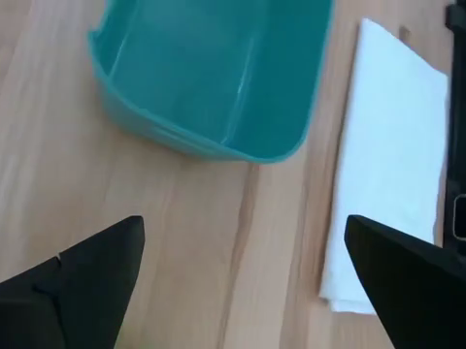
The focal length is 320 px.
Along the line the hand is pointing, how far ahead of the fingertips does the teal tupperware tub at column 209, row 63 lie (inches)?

4.5 in along the approach axis.

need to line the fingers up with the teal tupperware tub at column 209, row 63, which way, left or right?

Hmm, left.

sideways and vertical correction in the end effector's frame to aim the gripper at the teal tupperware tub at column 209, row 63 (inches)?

Move the gripper 0.7 in to the left and 2.2 in up.

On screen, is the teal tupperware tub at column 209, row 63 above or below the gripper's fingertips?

In the frame, the teal tupperware tub at column 209, row 63 is above the gripper's fingertips.

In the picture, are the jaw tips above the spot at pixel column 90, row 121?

No.

